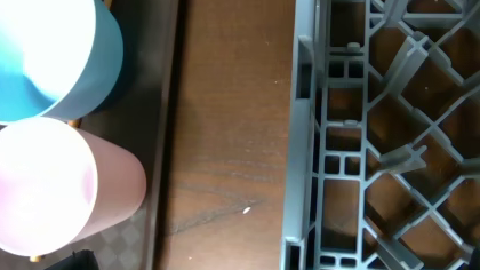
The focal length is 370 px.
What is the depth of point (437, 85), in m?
0.260
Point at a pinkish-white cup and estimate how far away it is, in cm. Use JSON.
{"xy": [58, 182], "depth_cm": 25.4}
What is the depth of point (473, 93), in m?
0.236
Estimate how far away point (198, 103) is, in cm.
28.6
